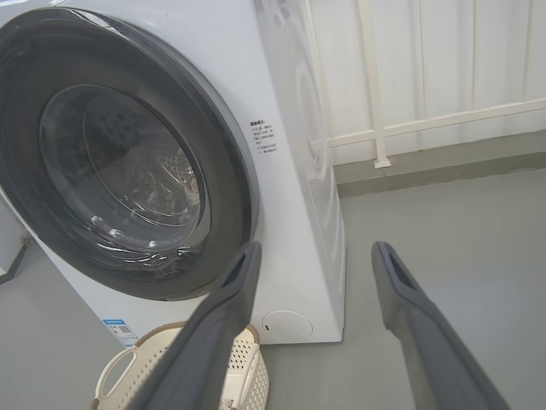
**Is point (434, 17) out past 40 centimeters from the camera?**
Yes.

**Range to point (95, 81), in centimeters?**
About 40.4 centimeters.

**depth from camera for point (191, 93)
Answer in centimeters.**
About 34.6 centimeters.

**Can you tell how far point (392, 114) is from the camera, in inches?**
About 43.1 inches.

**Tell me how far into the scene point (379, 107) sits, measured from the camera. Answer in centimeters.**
About 104.7 centimeters.

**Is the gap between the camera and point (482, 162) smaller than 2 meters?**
Yes.

